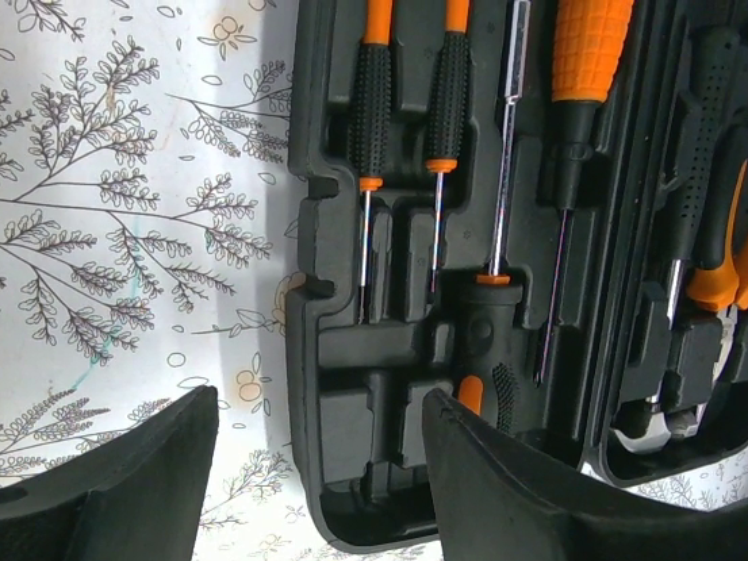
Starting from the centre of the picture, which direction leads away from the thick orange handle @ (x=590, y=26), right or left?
left
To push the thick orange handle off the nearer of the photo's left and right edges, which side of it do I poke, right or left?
left
